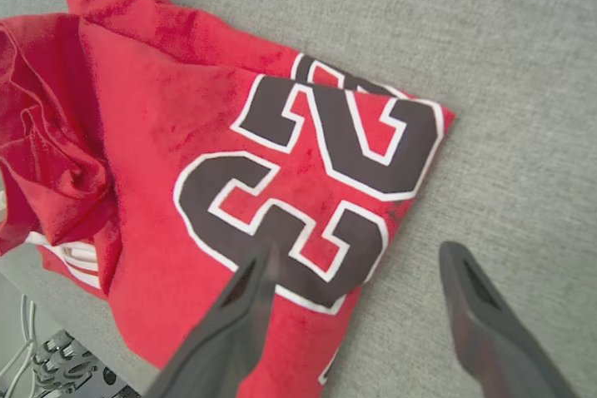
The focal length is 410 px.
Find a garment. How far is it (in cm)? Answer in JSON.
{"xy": [197, 143], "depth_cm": 16.4}
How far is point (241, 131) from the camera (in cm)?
16.6
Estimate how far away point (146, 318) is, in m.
0.185
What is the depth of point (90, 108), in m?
0.188
